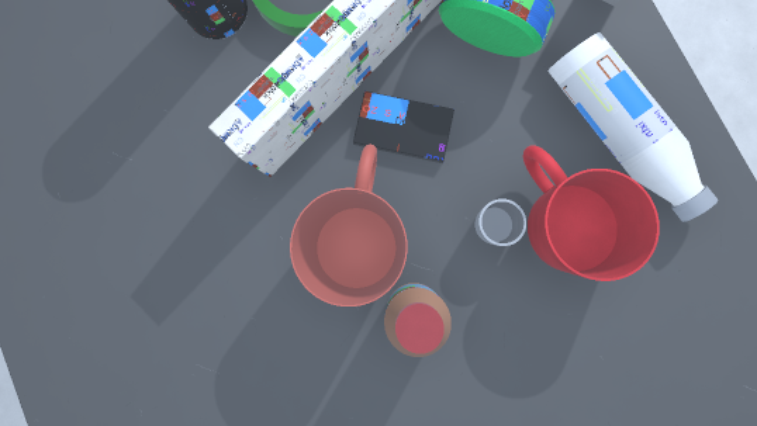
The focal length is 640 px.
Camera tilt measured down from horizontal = 86 deg
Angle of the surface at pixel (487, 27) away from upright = 0 deg
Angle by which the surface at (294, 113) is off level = 89 deg
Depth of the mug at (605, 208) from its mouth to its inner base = 3 inches
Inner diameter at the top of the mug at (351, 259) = 3 inches
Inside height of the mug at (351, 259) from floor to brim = 3 inches
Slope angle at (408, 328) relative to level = 0 deg
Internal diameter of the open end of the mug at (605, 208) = 3 inches
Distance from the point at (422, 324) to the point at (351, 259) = 5 inches
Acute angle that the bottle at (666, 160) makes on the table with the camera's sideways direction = 55 deg
